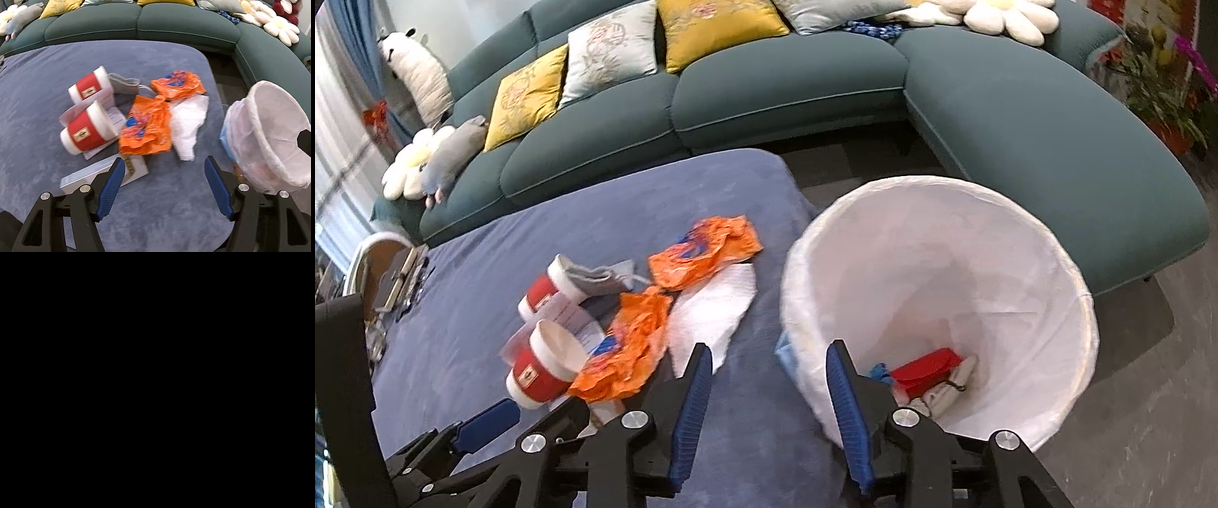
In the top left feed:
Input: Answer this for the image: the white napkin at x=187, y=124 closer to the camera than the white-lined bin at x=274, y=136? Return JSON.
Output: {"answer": true}
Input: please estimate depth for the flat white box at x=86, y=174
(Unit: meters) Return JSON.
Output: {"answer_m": 0.204}
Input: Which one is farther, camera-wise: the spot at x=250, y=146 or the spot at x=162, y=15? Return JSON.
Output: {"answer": "spot at x=162, y=15"}
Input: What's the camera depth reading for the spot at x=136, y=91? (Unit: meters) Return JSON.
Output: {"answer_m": 0.314}
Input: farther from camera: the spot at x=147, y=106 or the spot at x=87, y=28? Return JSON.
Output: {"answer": "spot at x=87, y=28"}
